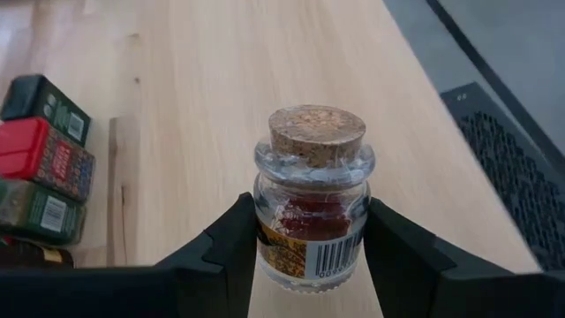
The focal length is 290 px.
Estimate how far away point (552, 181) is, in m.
0.496
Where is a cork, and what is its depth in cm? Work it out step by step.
Pixel: (316, 132)
Edges: (271, 136), (362, 136)
Span in pixels = 362 - 271 = 91 px
True span ~ 2.6 cm
Depth = focal length * true span / span in pixels = 290 * 2.6 / 91 = 8.3 cm
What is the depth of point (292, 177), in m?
0.080
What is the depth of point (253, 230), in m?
0.087
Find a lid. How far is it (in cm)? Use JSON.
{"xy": [24, 132], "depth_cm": 26.7}
